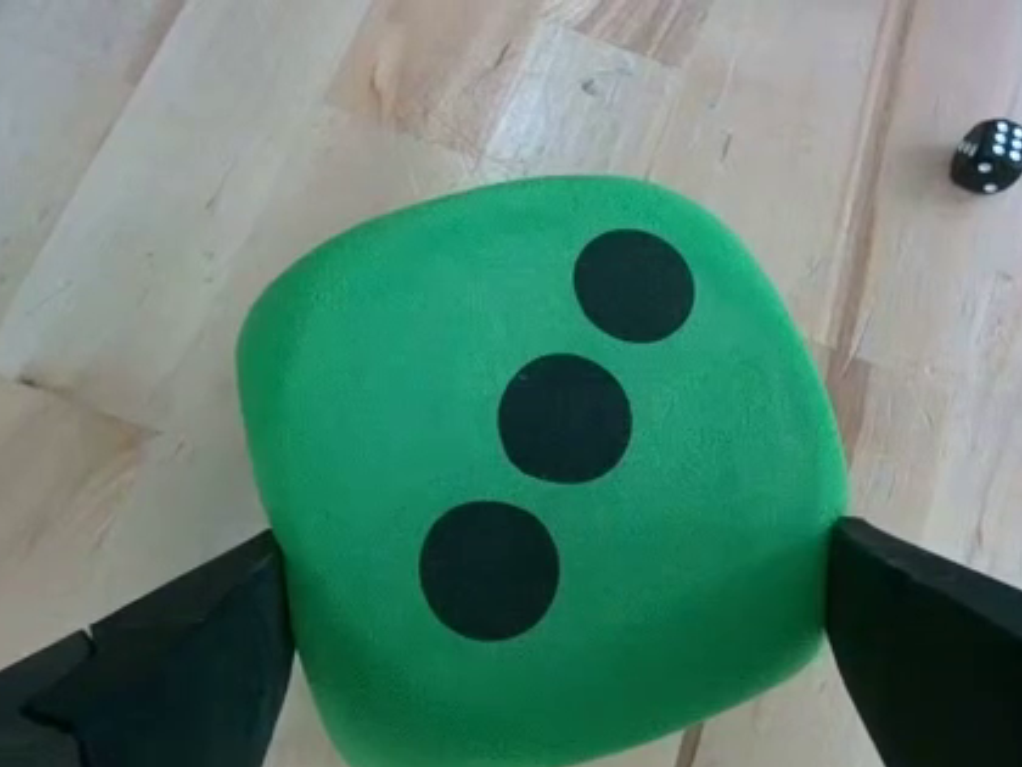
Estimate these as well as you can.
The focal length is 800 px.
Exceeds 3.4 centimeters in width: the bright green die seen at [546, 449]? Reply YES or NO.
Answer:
YES.
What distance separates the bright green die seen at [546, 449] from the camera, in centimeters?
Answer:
I'd estimate 10.1 centimeters.
